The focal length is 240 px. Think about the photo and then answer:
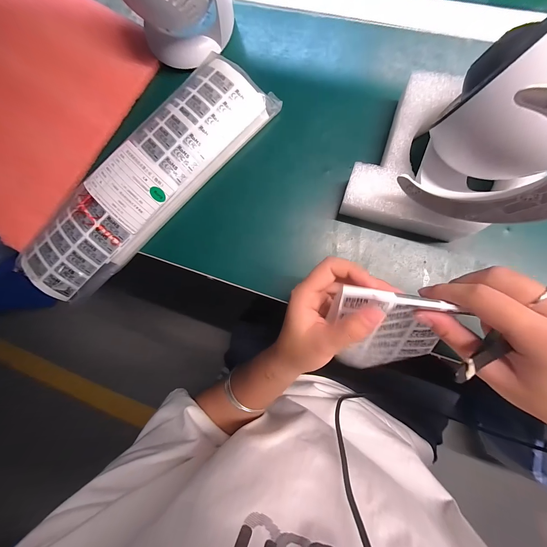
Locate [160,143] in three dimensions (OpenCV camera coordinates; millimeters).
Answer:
(-128, -148, 273)

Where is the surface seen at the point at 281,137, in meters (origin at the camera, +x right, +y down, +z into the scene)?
(0.009, -0.166, 0.293)

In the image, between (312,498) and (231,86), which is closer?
(312,498)

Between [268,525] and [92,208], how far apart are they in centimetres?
34.4

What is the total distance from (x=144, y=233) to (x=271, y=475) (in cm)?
28.2

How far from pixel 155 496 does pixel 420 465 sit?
0.269 meters

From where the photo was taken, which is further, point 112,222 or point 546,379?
point 112,222

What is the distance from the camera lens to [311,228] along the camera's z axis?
0.331 metres

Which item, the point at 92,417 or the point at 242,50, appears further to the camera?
the point at 92,417

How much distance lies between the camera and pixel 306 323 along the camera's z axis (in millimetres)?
203

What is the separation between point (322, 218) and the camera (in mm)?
320

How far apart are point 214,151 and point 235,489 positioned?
0.329m

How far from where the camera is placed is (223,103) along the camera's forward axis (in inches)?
10.70

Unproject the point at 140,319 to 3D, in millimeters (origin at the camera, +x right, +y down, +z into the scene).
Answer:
(-601, 207, 1083)

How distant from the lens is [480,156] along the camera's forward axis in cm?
17.9

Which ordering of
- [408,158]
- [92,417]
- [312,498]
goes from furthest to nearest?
1. [92,417]
2. [408,158]
3. [312,498]

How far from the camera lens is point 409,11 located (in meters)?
0.283

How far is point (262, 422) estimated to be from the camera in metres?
0.269

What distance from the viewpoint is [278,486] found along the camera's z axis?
202mm

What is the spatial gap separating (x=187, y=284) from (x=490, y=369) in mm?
1140

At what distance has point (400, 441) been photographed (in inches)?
11.37

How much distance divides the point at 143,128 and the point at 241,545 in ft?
1.324

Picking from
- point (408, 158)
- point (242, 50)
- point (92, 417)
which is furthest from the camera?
point (92, 417)
